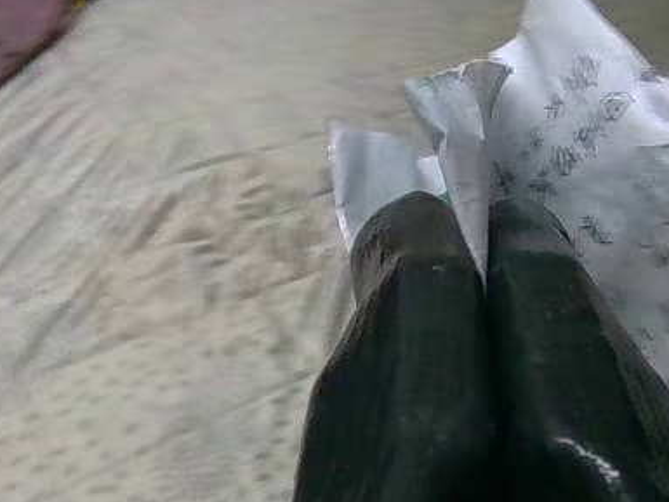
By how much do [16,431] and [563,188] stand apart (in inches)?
19.52

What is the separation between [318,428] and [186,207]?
653 mm

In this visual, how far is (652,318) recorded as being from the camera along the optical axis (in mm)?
97

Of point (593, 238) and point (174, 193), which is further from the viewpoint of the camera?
point (174, 193)

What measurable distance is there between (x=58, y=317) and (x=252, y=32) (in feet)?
1.78

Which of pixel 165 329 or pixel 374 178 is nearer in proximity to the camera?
pixel 374 178

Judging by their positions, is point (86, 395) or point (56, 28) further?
point (56, 28)

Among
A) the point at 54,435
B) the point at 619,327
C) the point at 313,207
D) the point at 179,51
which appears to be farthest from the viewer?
the point at 179,51

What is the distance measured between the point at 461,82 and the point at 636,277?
3.7 cm

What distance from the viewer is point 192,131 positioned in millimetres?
797

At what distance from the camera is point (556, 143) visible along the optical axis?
0.341ft

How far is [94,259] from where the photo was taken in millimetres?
640

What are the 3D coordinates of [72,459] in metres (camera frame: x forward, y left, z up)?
(0.500, 0.172, -0.137)

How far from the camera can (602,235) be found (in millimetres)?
101

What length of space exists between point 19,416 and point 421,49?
701mm

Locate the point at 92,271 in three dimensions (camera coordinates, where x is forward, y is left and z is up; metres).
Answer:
(0.629, 0.204, -0.017)

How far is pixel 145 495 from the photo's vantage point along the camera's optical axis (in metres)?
0.48

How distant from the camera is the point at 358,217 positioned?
10.3 centimetres

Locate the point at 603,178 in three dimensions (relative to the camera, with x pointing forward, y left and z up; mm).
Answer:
(100, -39, 11)

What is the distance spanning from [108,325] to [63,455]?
0.11 m

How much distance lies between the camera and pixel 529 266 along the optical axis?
0.07 metres

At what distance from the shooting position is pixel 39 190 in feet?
2.32

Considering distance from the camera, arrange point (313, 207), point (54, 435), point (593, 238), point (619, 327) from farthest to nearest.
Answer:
point (313, 207), point (54, 435), point (593, 238), point (619, 327)
